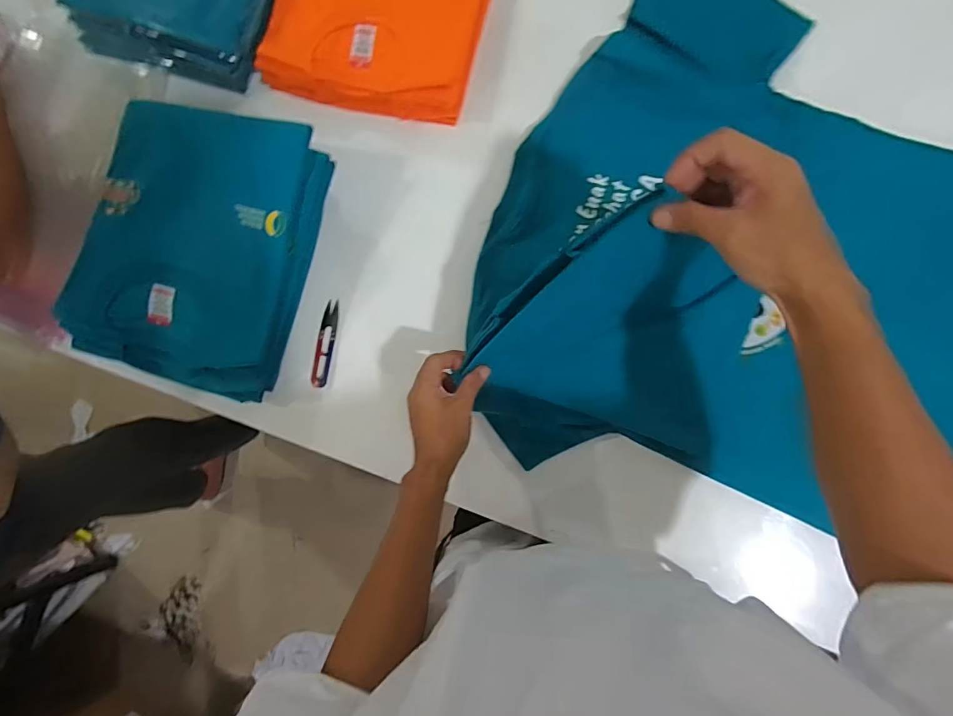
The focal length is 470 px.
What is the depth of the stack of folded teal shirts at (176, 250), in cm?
63.4
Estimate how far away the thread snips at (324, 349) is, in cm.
65.1
